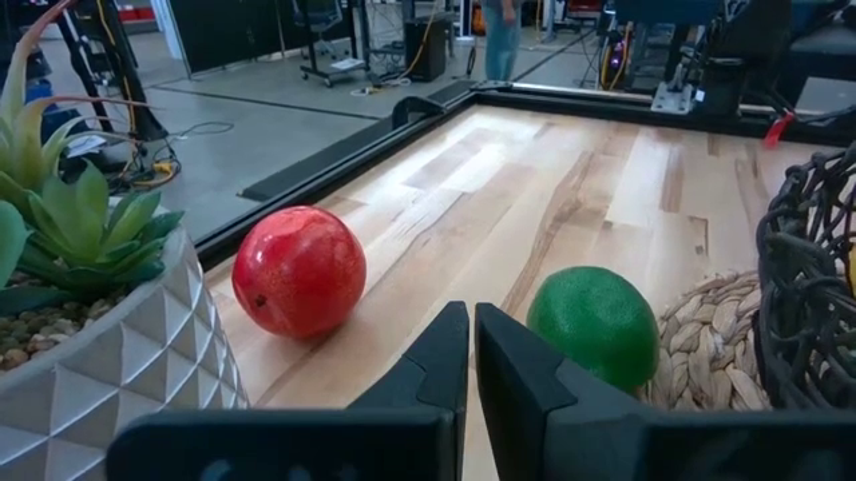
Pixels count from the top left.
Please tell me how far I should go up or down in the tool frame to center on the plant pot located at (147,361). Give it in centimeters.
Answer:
3.6 centimetres down
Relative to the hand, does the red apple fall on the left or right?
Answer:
Left
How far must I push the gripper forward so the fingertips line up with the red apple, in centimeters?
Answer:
13.1 centimetres
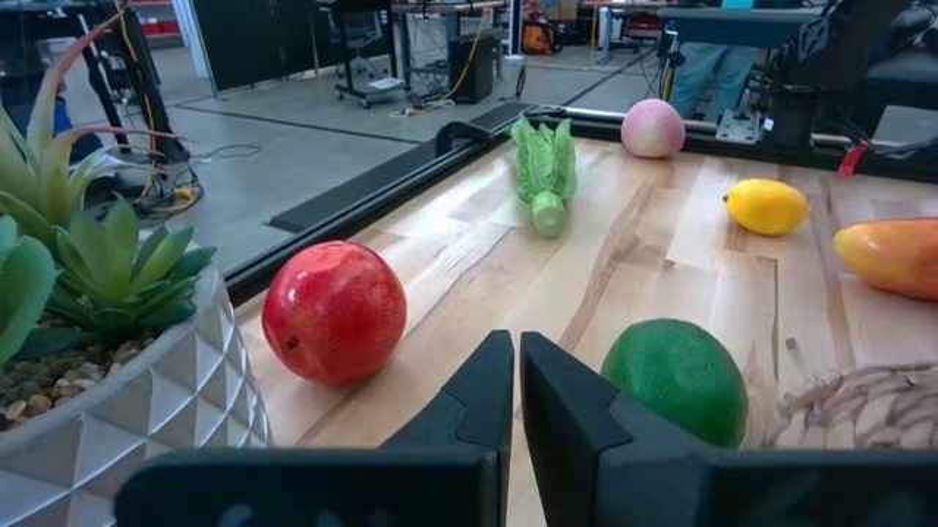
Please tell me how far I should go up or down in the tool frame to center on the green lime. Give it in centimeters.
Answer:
5.7 centimetres down
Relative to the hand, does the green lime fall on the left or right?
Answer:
Right
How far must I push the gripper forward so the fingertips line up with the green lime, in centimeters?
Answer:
8.8 centimetres
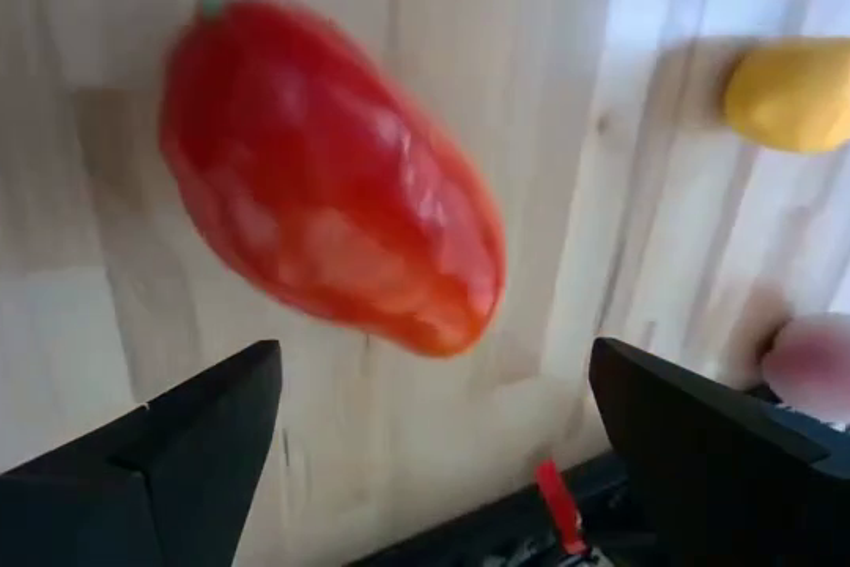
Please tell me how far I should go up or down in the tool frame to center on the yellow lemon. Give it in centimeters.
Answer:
5.9 centimetres up
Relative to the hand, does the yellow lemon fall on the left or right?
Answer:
Right
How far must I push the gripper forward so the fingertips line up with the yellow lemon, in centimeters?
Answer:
13.8 centimetres
